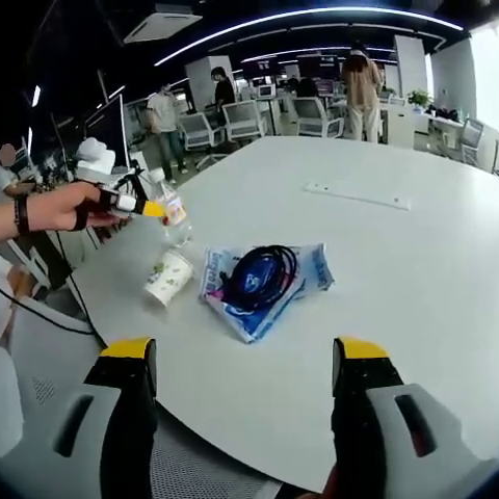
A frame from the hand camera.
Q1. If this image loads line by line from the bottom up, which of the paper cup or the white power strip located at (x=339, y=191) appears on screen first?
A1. The paper cup.

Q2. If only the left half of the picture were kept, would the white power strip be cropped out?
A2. Yes.

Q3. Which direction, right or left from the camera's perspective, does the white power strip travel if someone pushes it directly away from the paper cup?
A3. Right.

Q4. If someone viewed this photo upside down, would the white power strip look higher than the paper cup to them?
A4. No.

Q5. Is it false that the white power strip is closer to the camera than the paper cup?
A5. Yes.

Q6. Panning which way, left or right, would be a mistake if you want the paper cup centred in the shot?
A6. Right.

